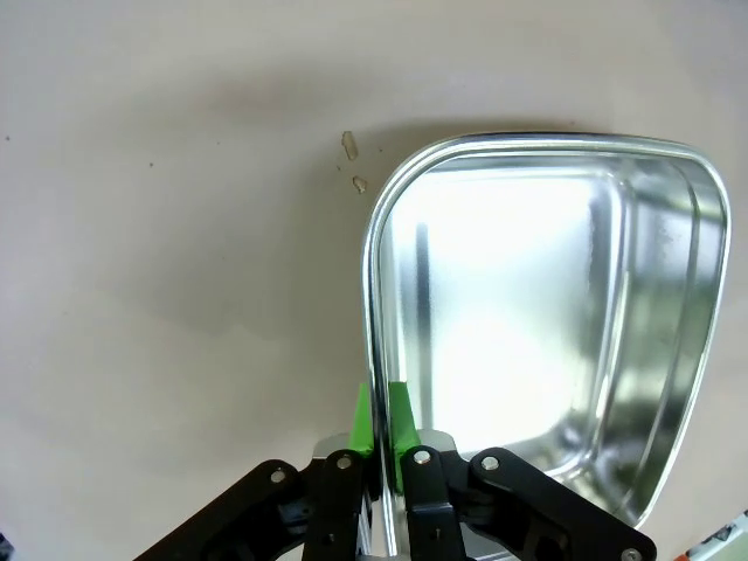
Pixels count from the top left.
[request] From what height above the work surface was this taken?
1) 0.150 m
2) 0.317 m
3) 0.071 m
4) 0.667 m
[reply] 1
